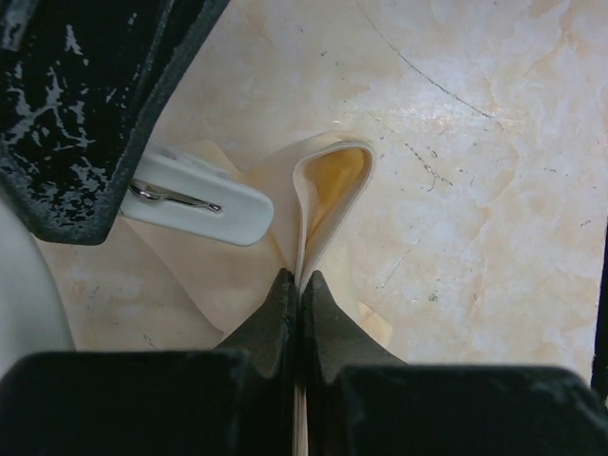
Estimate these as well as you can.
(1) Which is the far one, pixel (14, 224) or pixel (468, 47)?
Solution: pixel (468, 47)
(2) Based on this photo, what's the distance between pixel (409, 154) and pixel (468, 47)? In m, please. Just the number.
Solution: 0.064
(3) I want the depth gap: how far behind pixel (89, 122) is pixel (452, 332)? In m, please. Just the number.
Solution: 0.144
